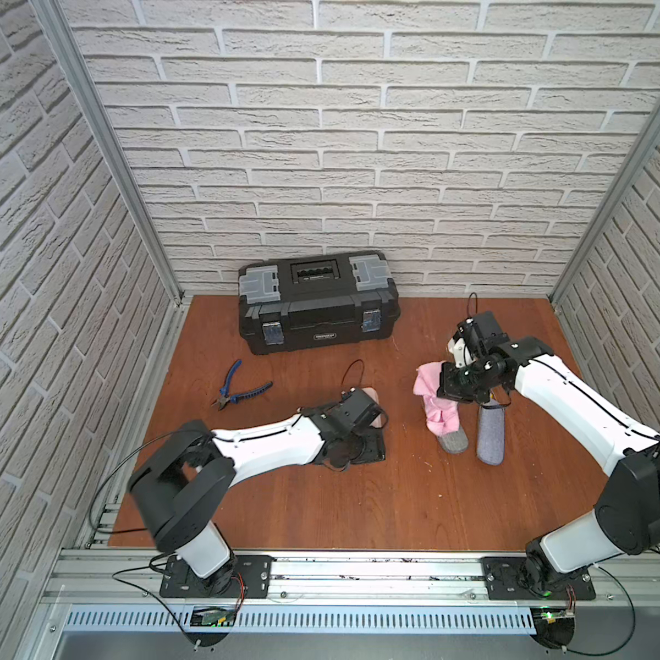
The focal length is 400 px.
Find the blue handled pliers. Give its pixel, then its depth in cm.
(224, 399), 98.6 cm
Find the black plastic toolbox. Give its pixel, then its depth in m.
(314, 301), 0.974 m
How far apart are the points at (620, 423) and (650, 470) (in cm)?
6.5
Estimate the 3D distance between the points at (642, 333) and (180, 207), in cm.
116.1
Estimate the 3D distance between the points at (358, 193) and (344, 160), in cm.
9.3
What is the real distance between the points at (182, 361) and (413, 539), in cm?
73.0
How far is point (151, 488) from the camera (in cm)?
46.5
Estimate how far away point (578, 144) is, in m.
0.91
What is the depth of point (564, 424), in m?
0.54
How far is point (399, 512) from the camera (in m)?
0.84
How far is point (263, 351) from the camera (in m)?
1.08
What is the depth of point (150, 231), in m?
1.06
